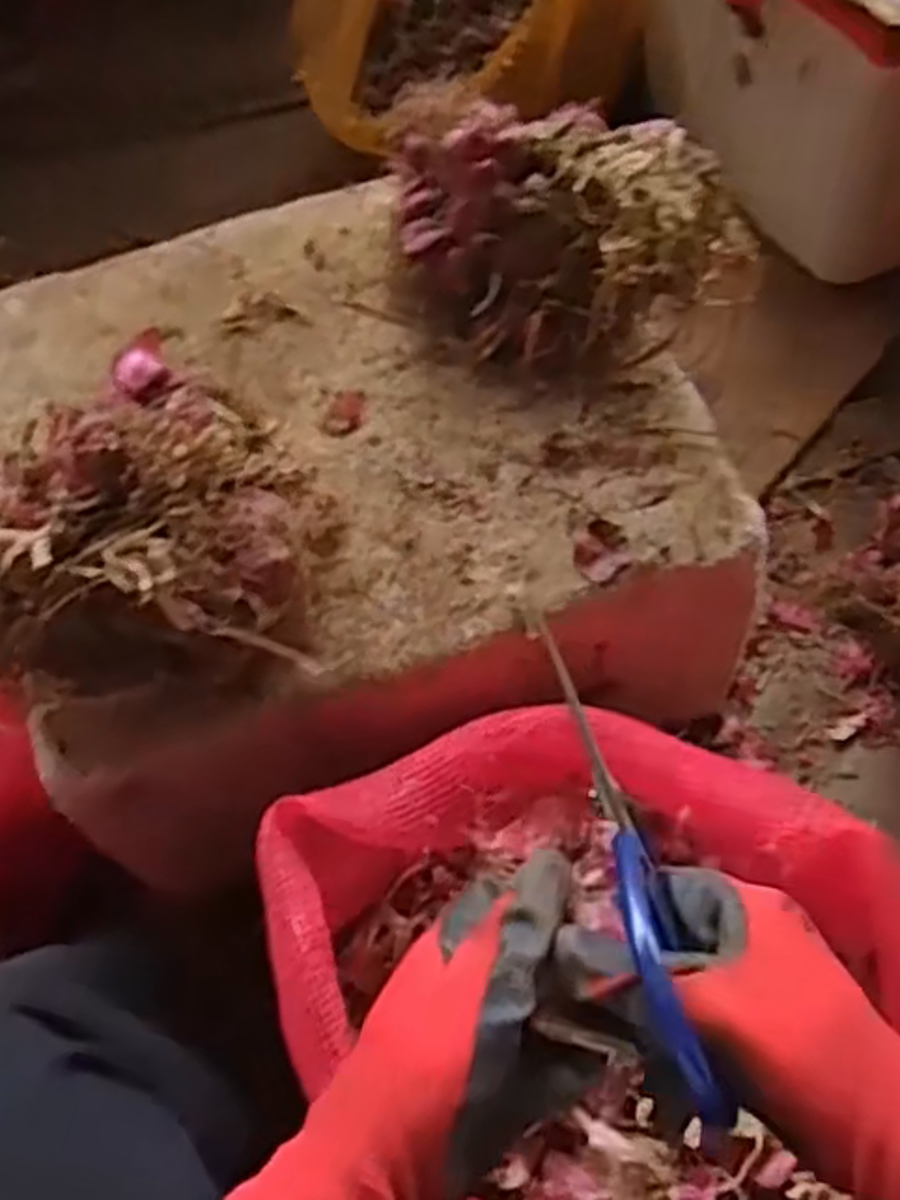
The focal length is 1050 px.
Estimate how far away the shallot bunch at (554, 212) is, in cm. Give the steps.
Endpoints: (396, 237), (756, 240)
Real size ≈ 22.1 cm
Size in the image = √((756 − 396)² + (240 − 237)²) = 360 px
Distance = focal length × real size ÷ size in the image = 1050 × 22.1 ÷ 360 = 64.5 cm
